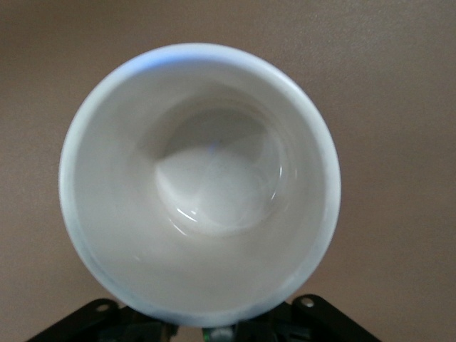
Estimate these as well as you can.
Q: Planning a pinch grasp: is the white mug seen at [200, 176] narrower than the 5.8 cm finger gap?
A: nope
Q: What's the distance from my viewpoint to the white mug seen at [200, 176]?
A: 0.163 m
